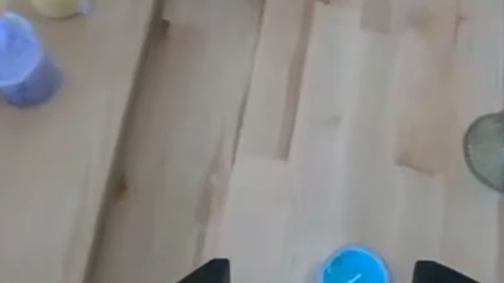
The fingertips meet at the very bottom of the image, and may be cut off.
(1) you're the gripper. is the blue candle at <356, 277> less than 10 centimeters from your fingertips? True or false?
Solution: False.
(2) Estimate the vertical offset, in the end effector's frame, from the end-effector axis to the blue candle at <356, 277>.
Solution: 11.4 centimeters down.
